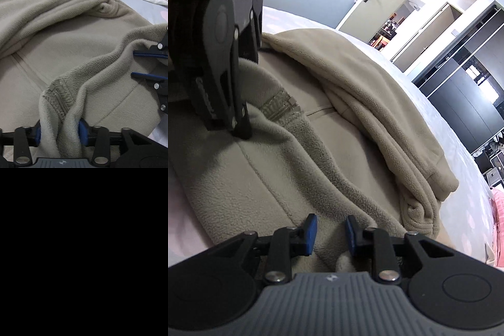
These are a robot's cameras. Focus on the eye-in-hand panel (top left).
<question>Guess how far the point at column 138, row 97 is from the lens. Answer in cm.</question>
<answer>16.6 centimeters</answer>
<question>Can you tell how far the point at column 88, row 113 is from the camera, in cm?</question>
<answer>15.2 centimeters</answer>
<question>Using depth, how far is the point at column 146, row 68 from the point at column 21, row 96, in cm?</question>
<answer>19.7 centimeters</answer>
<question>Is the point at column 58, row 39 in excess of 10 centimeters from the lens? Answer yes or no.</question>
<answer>yes</answer>
